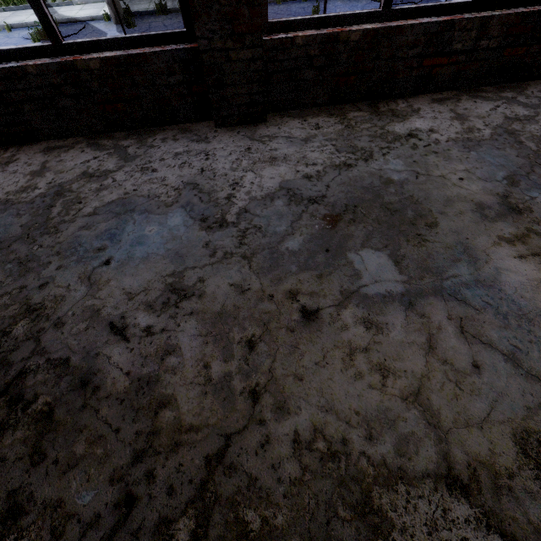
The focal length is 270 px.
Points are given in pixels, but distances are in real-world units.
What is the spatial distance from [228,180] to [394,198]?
4.85ft

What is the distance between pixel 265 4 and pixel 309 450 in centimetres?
360

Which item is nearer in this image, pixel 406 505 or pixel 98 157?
pixel 406 505

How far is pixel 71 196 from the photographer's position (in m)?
2.49

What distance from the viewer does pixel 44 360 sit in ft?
5.29

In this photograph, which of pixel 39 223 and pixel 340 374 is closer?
pixel 340 374

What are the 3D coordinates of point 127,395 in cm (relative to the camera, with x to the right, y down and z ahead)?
(-79, 68, 148)

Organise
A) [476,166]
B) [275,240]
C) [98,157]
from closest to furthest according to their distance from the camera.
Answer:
[275,240] → [476,166] → [98,157]

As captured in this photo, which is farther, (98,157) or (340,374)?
(98,157)

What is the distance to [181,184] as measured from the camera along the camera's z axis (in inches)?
99.3

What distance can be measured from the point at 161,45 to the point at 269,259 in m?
2.48

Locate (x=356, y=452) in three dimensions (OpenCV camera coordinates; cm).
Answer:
(41, 87, 129)

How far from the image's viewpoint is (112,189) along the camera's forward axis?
99.3 inches

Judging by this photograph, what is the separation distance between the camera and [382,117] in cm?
306

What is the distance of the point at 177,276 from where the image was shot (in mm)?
1923

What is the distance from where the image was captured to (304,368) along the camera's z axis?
152cm

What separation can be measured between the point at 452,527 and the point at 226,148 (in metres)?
3.16

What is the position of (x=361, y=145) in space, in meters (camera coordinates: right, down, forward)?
(0.93, -1.27, 2.76)

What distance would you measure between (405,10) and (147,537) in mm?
4516

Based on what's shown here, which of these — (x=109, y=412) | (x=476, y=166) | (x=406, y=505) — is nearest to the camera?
(x=406, y=505)

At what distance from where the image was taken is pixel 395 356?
5.06 feet

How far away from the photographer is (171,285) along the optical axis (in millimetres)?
1883

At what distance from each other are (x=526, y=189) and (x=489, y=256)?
92cm
